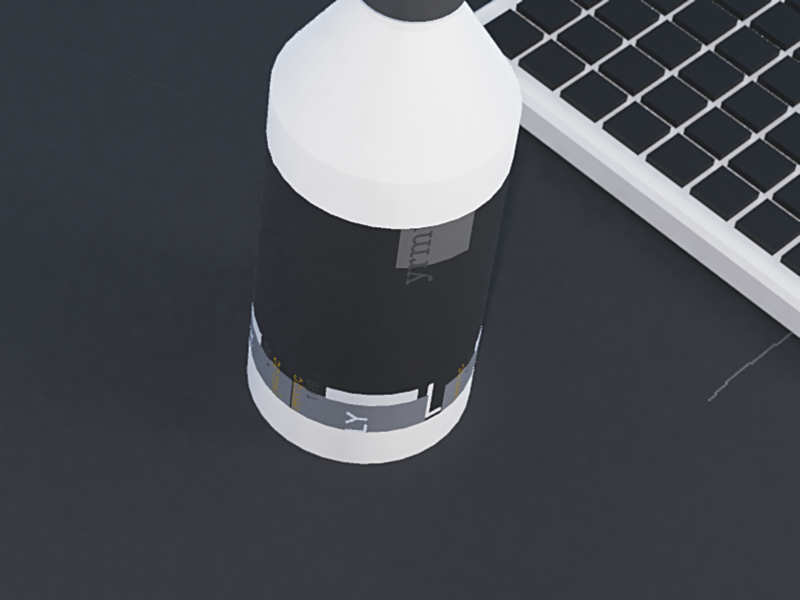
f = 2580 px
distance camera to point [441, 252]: 69.6 centimetres
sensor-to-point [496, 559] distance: 74.4 centimetres
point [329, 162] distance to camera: 67.2 centimetres
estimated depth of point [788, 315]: 80.6 centimetres
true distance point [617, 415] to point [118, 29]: 22.3 centimetres
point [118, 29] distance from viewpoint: 87.1 centimetres
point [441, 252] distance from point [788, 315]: 15.7 centimetres
